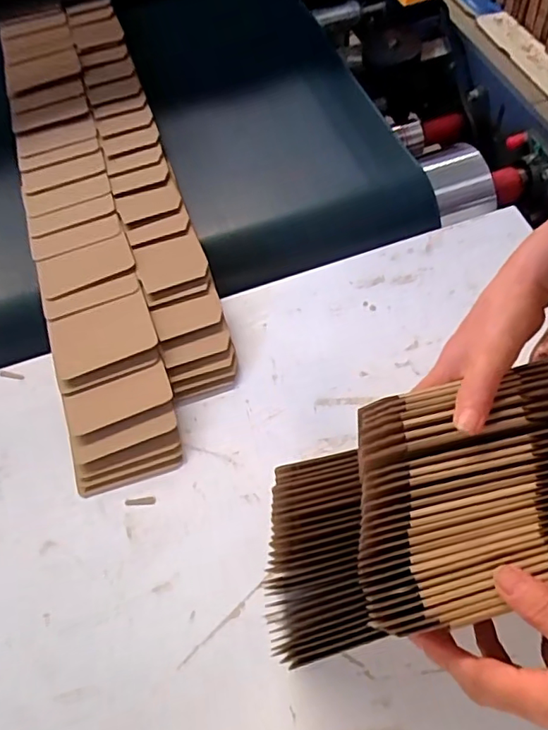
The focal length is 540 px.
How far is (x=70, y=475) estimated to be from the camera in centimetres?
59.2

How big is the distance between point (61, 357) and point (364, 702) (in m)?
0.476

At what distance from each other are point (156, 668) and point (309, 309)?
42.4cm

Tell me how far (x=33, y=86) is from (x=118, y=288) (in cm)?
43.8

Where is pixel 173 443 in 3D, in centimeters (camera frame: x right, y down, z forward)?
(-10.9, 8.6, 58.8)

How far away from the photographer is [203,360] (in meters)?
0.630

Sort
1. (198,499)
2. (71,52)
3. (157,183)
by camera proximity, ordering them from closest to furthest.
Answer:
(198,499) → (157,183) → (71,52)

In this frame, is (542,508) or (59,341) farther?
(59,341)

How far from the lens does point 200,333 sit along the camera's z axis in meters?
0.643

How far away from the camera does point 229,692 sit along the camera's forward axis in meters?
0.473

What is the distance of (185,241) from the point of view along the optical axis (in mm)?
711

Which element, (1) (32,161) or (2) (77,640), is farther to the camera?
(1) (32,161)

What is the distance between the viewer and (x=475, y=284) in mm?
664

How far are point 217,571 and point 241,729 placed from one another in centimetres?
13.8

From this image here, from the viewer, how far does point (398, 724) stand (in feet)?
1.445

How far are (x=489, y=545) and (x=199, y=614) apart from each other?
30.9 cm

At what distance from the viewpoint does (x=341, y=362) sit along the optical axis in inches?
24.69

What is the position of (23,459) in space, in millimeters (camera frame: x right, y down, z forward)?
(-274, 105, 607)

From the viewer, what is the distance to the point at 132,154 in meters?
0.802

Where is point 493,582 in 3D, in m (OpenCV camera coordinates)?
(0.131, 0.130, 0.304)

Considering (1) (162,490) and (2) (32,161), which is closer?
(1) (162,490)

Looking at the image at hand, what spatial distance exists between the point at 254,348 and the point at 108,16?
719mm

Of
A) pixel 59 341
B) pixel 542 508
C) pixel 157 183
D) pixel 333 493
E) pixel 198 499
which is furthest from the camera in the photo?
pixel 157 183
